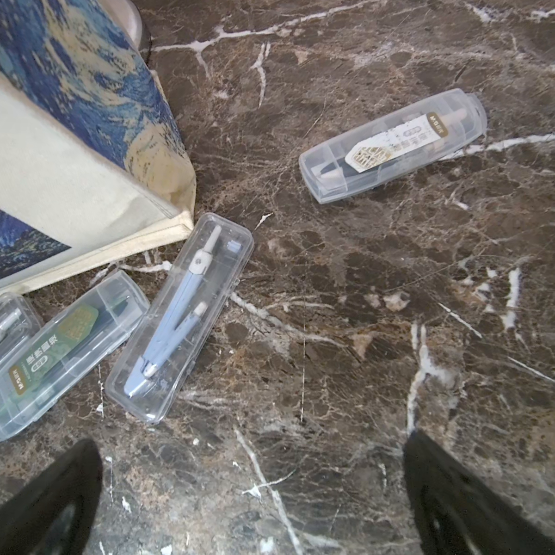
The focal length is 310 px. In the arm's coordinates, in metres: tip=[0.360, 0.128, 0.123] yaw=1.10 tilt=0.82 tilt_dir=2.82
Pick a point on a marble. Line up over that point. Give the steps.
Marble: at (475, 305)
Where the gripper would land: (278, 424)
Offset right in the image ≈ 0.129 m
Offset up in the image ≈ 0.069 m
Image right, in the arm's axes = (cos(yaw), sin(yaw)) = (cos(1.10), sin(1.10)) = (0.454, 0.891)
Image up, in the arm's axes = (-sin(yaw), cos(yaw)) = (-0.891, 0.454)
Move = offset right * image right + offset up * image up = 0.129 * (0.454, 0.891) + 0.069 * (-0.891, 0.454) = (-0.003, 0.146) m
Target = tip + move = (0.360, 0.128) + (-0.003, 0.146) = (0.357, 0.274) m
Distance to move = sqrt((-0.003)^2 + 0.146^2) = 0.146 m
Lined up before moving (within 0.02 m)? 0.146 >= 0.02, so no
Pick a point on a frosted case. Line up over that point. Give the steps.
Frosted case: at (155, 365)
Where the gripper would land: (278, 424)
Offset right in the image ≈ -0.081 m
Offset up in the image ≈ 0.033 m
Image right, in the arm's axes = (cos(yaw), sin(yaw)) = (cos(1.10), sin(1.10)) = (0.454, 0.891)
Image up, in the arm's axes = (-sin(yaw), cos(yaw)) = (-0.891, 0.454)
Move = offset right * image right + offset up * image up = -0.081 * (0.454, 0.891) + 0.033 * (-0.891, 0.454) = (-0.066, -0.057) m
Target = tip + move = (0.360, 0.128) + (-0.066, -0.057) = (0.294, 0.071) m
Distance to move = sqrt((-0.066)^2 + (-0.057)^2) = 0.087 m
Lined up before moving (within 0.02 m)? 0.087 >= 0.02, so no
